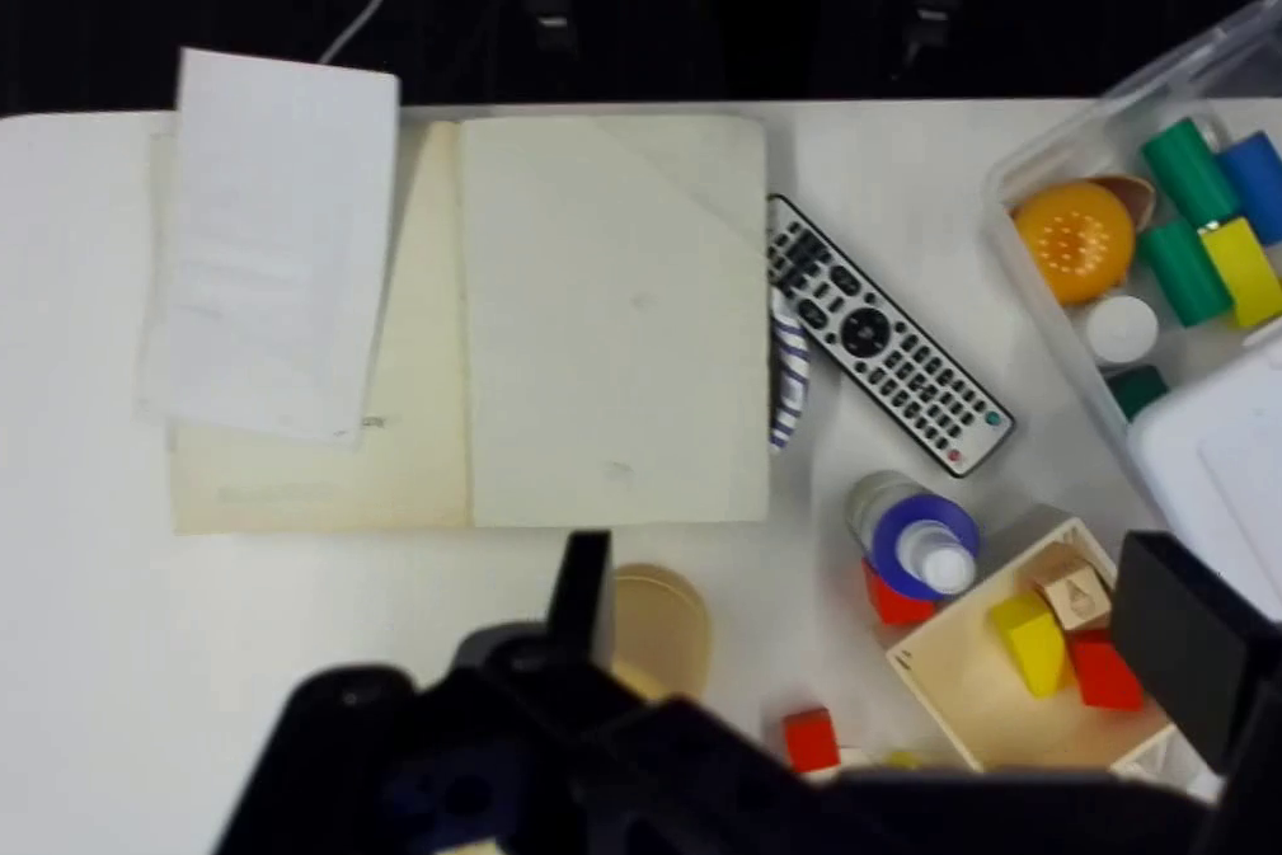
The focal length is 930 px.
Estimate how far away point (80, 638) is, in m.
0.612
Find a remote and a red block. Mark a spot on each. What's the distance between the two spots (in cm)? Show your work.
Remote: pixel (890, 357), depth ≈ 55.0 cm
Red block: pixel (1111, 690), depth ≈ 54.6 cm
Difference across the image ≈ 23.4 cm
Depth difference = 55.0 − 54.6 = 0.4 cm
Straight-line distance = √(difference across the image² + depth difference²) = √(23.4² + 0.4²) = 23.4 cm
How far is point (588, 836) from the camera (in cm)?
9.8
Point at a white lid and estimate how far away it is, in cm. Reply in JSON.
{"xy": [935, 557], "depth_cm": 39.6}
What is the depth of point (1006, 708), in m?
0.583
